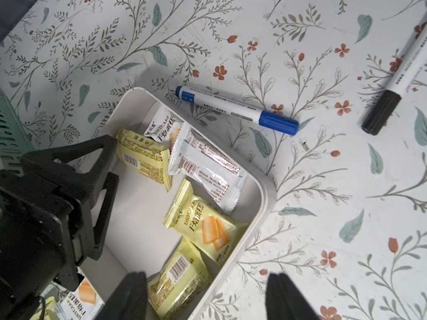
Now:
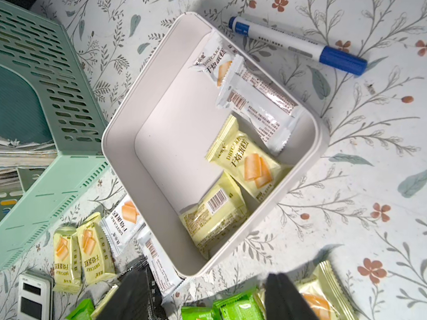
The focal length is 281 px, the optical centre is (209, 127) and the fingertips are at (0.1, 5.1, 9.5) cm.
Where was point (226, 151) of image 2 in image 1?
[183, 216]
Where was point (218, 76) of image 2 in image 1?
[168, 144]
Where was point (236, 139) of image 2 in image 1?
[192, 203]
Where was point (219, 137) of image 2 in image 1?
[175, 202]
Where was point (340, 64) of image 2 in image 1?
[276, 126]
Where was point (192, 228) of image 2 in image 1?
[155, 301]
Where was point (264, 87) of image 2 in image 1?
[211, 152]
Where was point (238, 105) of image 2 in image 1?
[189, 171]
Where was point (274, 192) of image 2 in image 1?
[235, 252]
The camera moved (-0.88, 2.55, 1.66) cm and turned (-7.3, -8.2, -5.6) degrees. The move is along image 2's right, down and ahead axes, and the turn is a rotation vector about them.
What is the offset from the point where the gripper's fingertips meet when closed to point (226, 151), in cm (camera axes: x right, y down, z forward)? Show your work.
Same point in image 1: (183, 216)
Lens distortion: small, but non-square pixels can throw off triangulation
Depth by eye ~ 29.1 cm
Right of the camera ~ 1.8 cm
Down from the camera ~ 2.3 cm
From the fingertips = (right, down, depth) - fingertips = (1.8, 2.3, 29.1) - (0.1, 5.1, 9.5) = (1.7, -2.8, 19.6) cm
Is that point where the fingertips would close? no
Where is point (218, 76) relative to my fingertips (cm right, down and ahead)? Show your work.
Same point in image 1: (168, 144)
Lens distortion: small, but non-square pixels can throw off triangulation
Depth by eye ~ 29.6 cm
Right of the camera ~ 0.9 cm
Down from the camera ~ -5.0 cm
From the fingertips = (right, down, depth) - fingertips = (0.9, -5.0, 29.6) - (0.1, 5.1, 9.5) = (0.8, -10.1, 20.1) cm
Is that point where the fingertips would close? no
